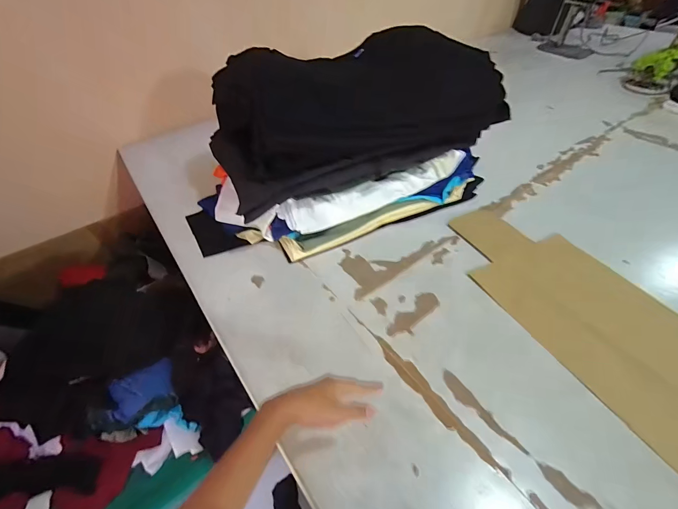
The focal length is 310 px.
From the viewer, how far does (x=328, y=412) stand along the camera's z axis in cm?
34.6

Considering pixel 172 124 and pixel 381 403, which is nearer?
pixel 381 403

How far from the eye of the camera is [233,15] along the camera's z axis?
1.06 metres

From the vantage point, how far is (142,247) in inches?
38.48

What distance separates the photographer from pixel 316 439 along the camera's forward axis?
0.45m

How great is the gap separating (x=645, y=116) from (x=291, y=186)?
1340 millimetres

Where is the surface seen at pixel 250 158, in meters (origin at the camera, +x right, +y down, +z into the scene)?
(-0.168, -0.184, 0.600)

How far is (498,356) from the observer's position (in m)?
0.52

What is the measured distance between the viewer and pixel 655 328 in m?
0.58

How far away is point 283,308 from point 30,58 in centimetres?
147.7

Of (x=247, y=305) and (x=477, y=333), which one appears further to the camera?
(x=247, y=305)

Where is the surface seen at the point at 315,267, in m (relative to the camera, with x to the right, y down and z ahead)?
(-0.050, 0.028, 0.676)

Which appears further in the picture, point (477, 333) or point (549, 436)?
point (477, 333)

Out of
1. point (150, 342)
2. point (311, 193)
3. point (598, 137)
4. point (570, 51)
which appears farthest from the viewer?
point (570, 51)

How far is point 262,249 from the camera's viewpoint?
0.71m

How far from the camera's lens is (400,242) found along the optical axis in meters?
0.75

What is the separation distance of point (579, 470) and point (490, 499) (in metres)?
0.13

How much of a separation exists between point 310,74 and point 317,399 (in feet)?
1.73

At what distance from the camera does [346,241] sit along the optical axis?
2.369 feet

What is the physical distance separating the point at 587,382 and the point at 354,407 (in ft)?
2.03

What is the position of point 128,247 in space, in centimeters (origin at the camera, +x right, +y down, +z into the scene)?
(-65.4, -2.1, 97.4)

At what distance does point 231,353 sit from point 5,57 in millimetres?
1465

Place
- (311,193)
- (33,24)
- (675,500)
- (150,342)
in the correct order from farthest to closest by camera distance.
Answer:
(33,24), (150,342), (311,193), (675,500)
